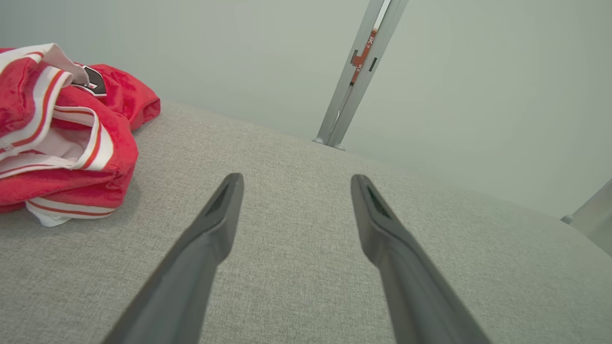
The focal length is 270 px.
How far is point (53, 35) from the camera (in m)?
0.658
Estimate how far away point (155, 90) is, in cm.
72.7
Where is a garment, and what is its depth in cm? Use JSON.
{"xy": [40, 113], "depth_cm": 17.9}
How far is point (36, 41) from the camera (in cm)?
66.0
